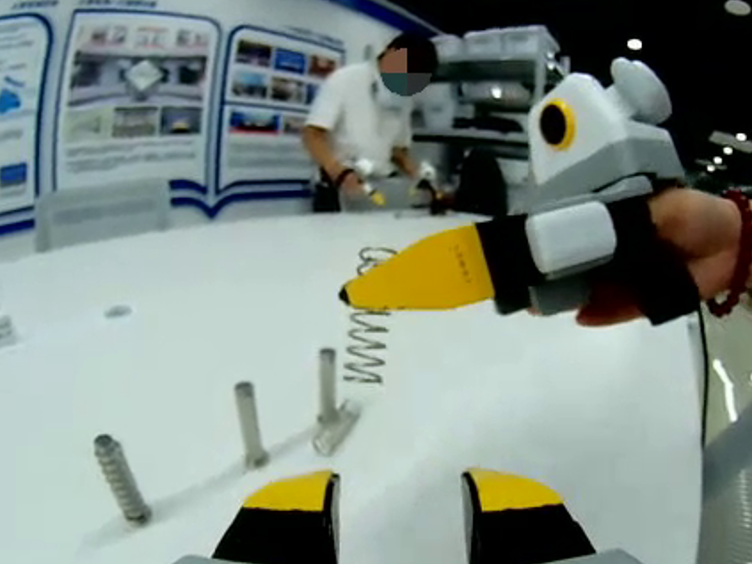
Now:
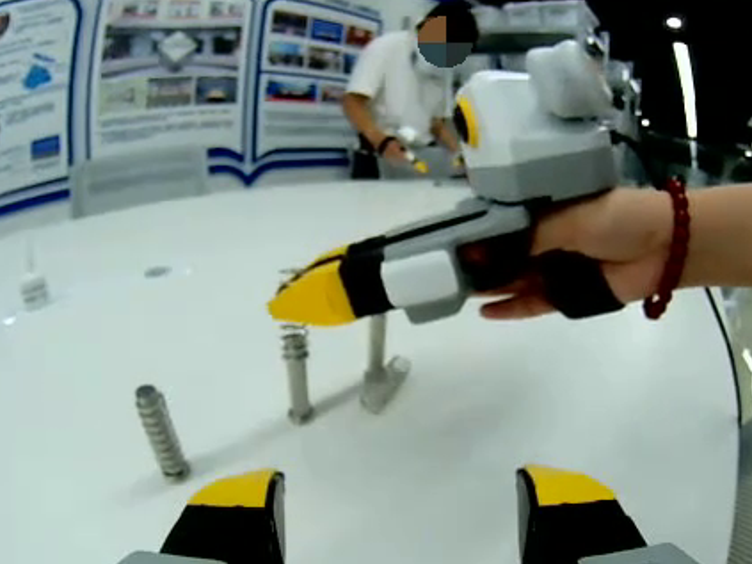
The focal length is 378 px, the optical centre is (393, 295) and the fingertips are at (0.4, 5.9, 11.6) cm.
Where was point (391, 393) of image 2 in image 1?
[343, 435]
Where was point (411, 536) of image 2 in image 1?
out of view
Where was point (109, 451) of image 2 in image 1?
[73, 496]
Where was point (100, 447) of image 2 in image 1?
[64, 492]
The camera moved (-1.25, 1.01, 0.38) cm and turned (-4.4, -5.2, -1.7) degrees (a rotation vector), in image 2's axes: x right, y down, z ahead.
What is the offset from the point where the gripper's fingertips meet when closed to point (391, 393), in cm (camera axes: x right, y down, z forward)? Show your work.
Same point in image 1: (343, 435)
Lens distortion: too large to triangulate
Depth: about 25.5 cm
Right of the camera: about -0.1 cm
Down from the camera: about 6.8 cm
From the fingertips = (right, down, depth) - fingertips = (-0.1, 6.8, 25.5) - (0.4, 5.9, 11.6) = (-0.5, 0.9, 13.9) cm
Between the fingers? no
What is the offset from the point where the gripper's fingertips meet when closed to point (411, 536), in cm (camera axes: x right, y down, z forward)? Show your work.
Same point in image 1: out of view, so can't triangulate
Depth: about 15.3 cm
Right of the camera: about 0.9 cm
Down from the camera: about 11.4 cm
From the fingertips = (right, down, depth) - fingertips = (0.9, 11.4, 15.3) - (0.4, 5.9, 11.6) = (0.5, 5.5, 3.7) cm
Between the fingers? no
